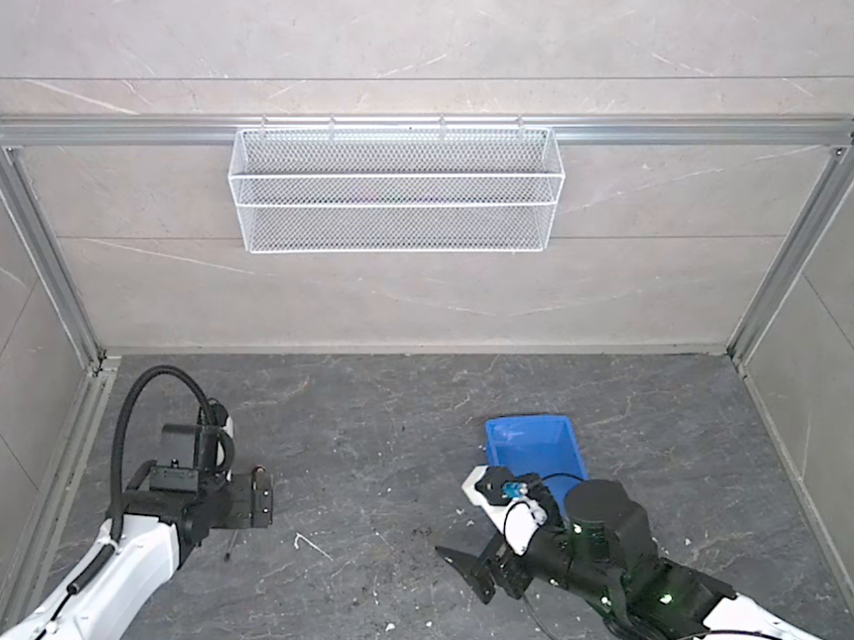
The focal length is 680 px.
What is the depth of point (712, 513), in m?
1.024
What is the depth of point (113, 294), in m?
1.175
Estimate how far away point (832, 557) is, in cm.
103.5
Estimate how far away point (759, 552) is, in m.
0.985
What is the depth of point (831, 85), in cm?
91.5
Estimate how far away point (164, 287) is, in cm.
116.7
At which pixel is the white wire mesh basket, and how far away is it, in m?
(441, 199), 0.901 m
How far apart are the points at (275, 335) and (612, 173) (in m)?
0.633
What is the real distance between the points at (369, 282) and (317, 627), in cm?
57.1
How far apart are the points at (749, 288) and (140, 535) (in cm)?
106.7
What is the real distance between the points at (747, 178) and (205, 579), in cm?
98.6
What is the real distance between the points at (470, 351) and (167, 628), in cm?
68.9
